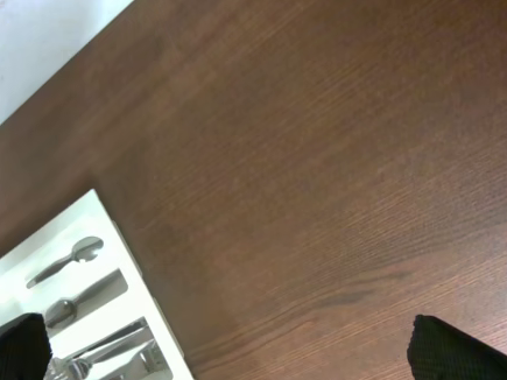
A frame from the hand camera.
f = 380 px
gripper tip distance to the spoon @ column 84, row 252	41 cm
